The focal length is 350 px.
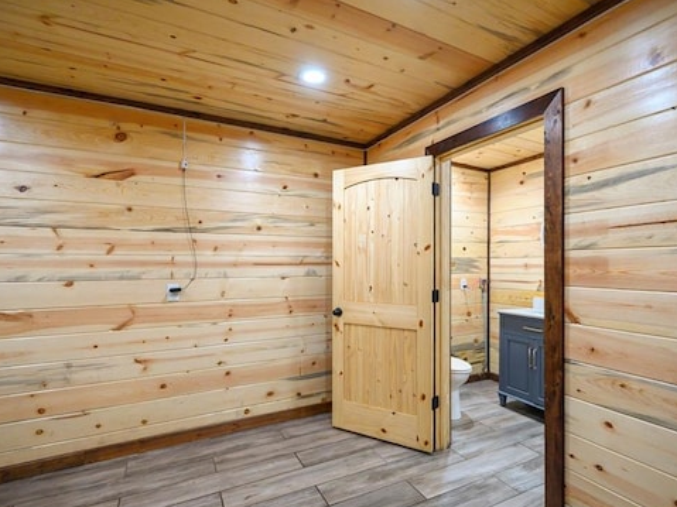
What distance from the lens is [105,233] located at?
100 inches

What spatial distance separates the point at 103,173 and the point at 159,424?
6.00 ft

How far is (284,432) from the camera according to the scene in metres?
2.79

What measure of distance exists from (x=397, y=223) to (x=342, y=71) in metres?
1.06

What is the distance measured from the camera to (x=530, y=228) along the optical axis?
360cm

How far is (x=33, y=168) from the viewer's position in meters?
2.40

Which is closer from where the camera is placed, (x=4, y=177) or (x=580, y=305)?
(x=580, y=305)

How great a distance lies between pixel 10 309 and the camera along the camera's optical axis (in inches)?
91.0

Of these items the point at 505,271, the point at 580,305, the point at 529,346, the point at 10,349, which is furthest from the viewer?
the point at 505,271

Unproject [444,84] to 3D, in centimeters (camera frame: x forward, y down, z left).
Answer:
(225, -108, -69)

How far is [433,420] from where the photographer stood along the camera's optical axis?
2386 millimetres

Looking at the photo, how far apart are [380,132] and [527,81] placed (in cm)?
142

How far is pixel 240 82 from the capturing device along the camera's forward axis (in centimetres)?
232

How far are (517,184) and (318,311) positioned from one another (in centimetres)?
255

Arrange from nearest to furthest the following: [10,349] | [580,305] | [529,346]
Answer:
[580,305] < [10,349] < [529,346]

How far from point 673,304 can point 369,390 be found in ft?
6.43

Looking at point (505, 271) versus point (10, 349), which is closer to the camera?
point (10, 349)

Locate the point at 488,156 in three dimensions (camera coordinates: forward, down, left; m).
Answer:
(3.60, -1.00, -1.56)

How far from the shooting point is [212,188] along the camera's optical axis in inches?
112

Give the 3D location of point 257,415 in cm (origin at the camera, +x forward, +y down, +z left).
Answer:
(291, 134, 65)

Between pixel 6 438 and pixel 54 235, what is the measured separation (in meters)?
1.28

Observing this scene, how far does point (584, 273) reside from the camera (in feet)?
5.02

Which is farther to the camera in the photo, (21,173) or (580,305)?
(21,173)
